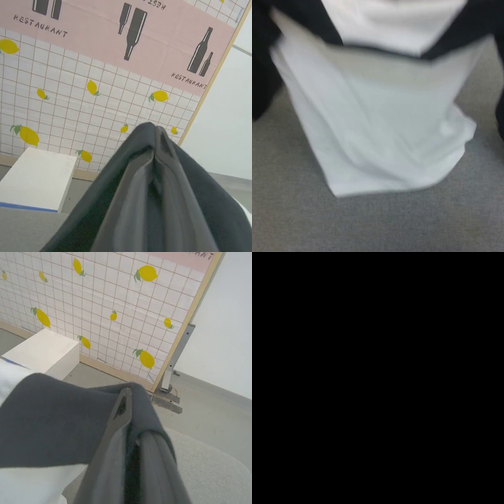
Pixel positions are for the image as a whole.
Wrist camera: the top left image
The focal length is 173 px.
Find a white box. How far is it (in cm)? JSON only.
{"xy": [35, 178], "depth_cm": 63.2}
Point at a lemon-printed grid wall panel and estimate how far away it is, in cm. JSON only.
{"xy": [63, 104], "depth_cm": 68.9}
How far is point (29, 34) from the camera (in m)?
0.566
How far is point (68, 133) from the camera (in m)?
0.747
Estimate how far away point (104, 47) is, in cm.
61.7
